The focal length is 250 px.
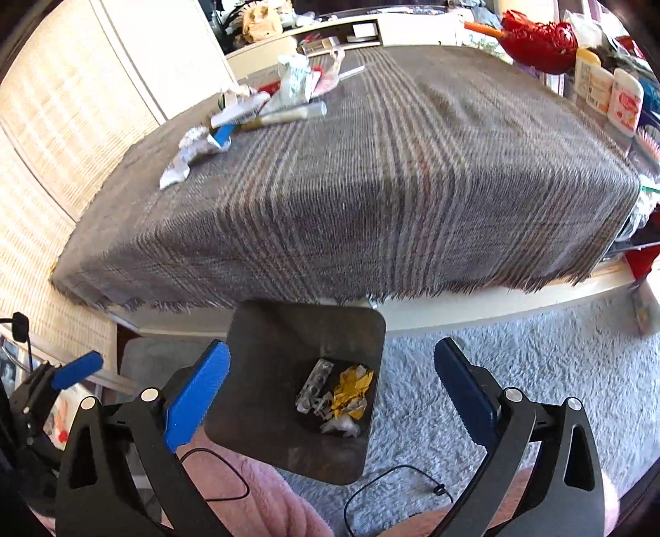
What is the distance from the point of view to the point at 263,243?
197 millimetres

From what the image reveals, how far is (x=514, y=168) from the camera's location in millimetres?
128

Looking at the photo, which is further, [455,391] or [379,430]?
[379,430]

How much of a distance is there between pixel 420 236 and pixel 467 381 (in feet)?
0.422

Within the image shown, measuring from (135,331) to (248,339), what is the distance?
58.4 cm

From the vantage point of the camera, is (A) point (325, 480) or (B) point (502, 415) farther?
(A) point (325, 480)

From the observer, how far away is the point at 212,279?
252 millimetres

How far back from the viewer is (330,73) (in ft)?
0.788

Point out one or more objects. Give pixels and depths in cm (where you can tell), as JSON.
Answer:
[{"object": "dark square bin", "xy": [271, 347]}, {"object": "grey striped cloth", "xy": [371, 198], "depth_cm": 15.6}, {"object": "yellow wrapper", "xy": [350, 390], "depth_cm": 40.0}, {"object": "red bowl", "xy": [533, 42]}]

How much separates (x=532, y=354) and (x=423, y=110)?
480 millimetres

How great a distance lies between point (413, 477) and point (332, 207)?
457 mm

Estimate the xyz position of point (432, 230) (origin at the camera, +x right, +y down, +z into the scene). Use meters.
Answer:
(0.076, -0.031, 0.178)

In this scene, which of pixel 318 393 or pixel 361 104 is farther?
pixel 318 393

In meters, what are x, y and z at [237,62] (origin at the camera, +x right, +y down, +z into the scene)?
(-0.567, -1.291, 1.091)

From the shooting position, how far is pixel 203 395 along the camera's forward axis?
0.266 ft

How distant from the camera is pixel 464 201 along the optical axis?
150 millimetres

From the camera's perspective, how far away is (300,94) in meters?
0.215

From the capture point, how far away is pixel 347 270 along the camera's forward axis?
229 mm
